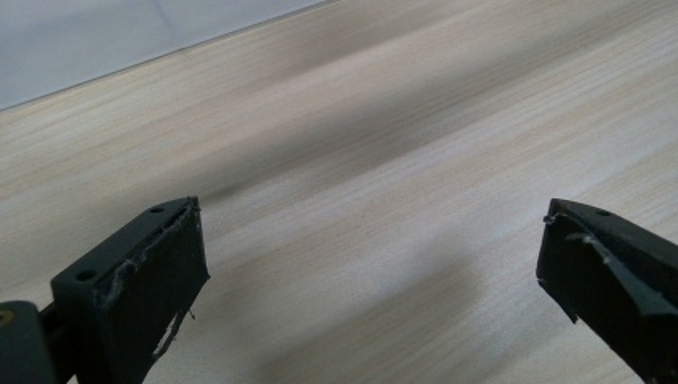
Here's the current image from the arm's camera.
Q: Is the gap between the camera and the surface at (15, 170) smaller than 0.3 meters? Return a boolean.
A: True
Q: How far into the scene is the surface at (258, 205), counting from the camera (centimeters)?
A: 11.7 centimeters
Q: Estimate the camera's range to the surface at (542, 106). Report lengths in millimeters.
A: 134 millimeters
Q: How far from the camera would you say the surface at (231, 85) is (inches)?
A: 5.0 inches
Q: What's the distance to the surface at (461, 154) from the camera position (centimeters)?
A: 12.7 centimeters
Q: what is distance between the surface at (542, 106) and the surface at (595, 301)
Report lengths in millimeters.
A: 87 millimeters
